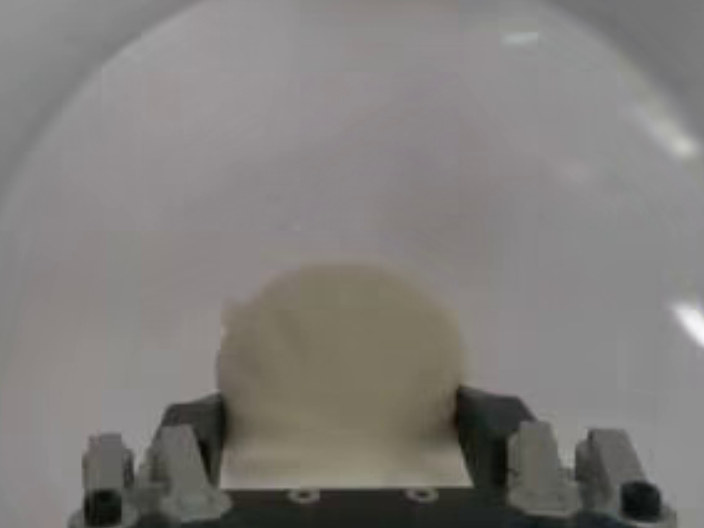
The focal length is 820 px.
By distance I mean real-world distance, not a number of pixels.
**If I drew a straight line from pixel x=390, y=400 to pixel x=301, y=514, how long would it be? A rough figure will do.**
about 3 inches

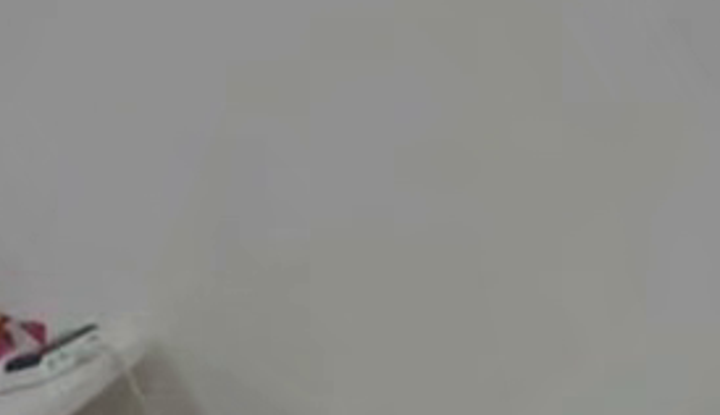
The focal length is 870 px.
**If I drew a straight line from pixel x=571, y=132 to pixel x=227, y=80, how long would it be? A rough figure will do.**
about 11 inches

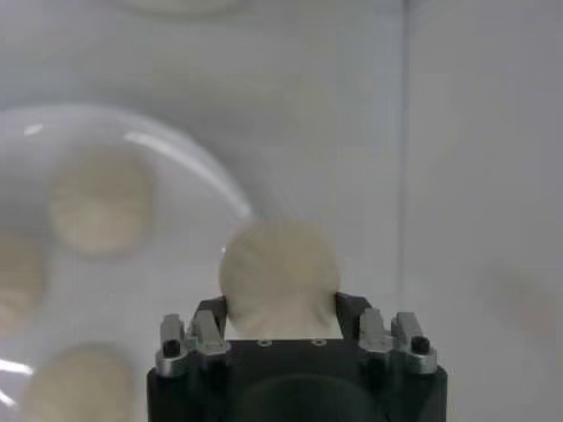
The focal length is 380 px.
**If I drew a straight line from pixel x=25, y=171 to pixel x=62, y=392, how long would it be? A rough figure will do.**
about 8 inches

